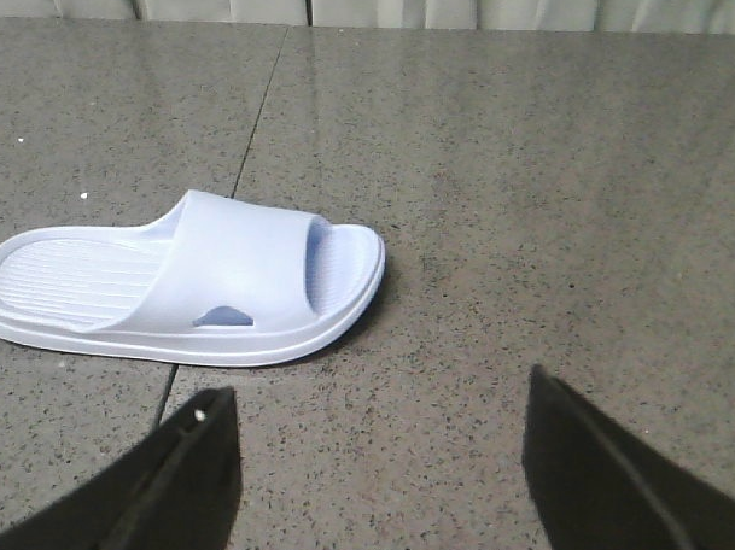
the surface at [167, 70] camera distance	59.3 cm
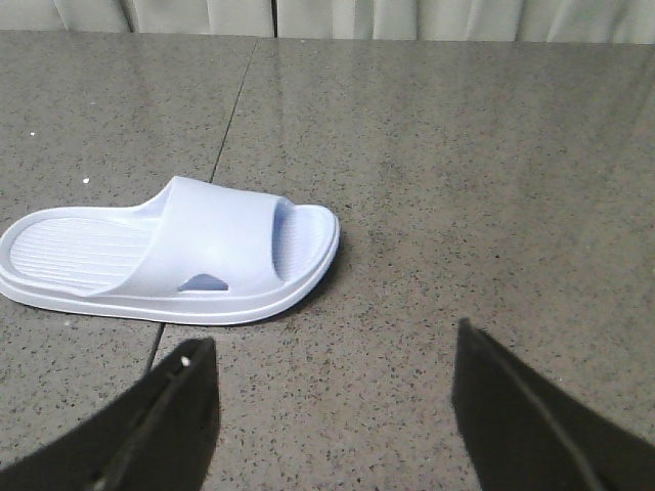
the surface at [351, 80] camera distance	59.4 cm
